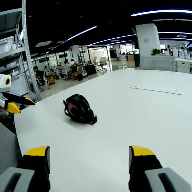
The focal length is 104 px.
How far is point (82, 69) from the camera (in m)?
5.049
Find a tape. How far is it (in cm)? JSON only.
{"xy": [79, 108], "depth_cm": 30.3}
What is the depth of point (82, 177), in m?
0.151
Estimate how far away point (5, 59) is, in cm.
82.8
